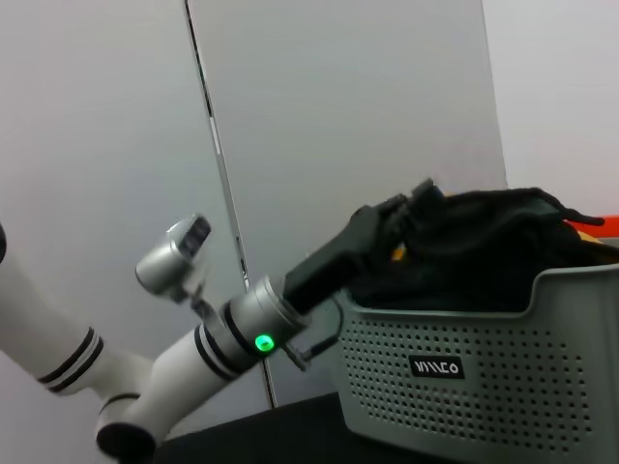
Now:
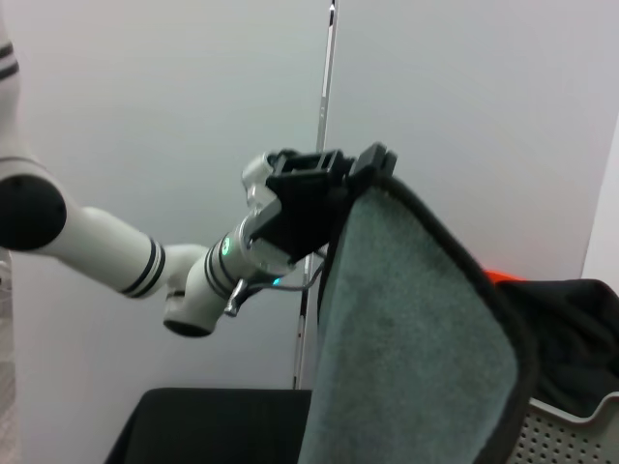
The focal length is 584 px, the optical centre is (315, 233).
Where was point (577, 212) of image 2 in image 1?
[486, 153]
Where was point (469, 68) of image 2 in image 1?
[338, 50]
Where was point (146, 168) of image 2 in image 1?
[58, 234]
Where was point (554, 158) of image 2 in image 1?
[446, 109]
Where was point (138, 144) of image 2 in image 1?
[44, 213]
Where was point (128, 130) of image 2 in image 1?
[29, 203]
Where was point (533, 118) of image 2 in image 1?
[413, 79]
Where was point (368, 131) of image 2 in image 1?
[265, 135]
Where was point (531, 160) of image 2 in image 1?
[426, 118]
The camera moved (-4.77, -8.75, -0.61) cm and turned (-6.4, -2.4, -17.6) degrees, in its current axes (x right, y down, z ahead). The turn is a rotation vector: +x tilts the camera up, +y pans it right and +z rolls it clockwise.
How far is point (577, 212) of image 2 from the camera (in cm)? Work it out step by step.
In image 1: (486, 153)
Lens distortion: small
Without the rotation = (486, 153) rotated by (6.4, 2.4, 17.6) degrees = (543, 146)
Shift in y = 146 - 212 = -66 px
Pixels from centre = 146 - 233 = -87 px
Depth = (focal length · move down - pixels from centre · move ahead) / shift = (584 · (-8.75) - (-87) · (-0.61)) / (-66) = (-5110 - 53.07) / (-66) = -5163.07 / (-66) = 78.2 cm
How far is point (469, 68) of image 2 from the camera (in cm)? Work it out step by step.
In image 1: (338, 50)
Lens distortion: small
Without the rotation = (338, 50) rotated by (6.4, 2.4, 17.6) degrees = (431, -4)
Shift in y = -4 - 68 = -72 px
Pixels from centre = -4 - 233 = -237 px
Depth = (focal length · move down - pixels from centre · move ahead) / shift = (584 · (-8.75) - (-237) · (-0.61)) / (-72) = (-5110 - 144.57) / (-72) = -5254.57 / (-72) = 73.0 cm
